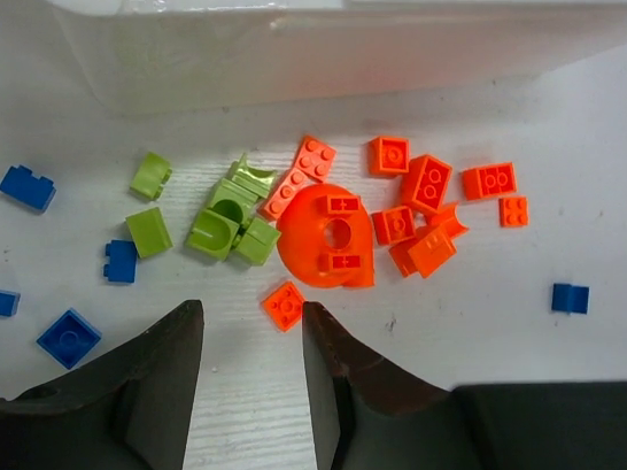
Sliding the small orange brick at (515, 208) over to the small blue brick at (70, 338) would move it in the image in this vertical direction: down.
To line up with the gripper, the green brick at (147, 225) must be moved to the right in this image.
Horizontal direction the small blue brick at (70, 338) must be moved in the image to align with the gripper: right.
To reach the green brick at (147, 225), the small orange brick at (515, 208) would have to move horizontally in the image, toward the left.
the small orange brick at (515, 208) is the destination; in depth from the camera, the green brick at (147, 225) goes farther
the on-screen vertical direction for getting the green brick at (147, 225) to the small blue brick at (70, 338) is down
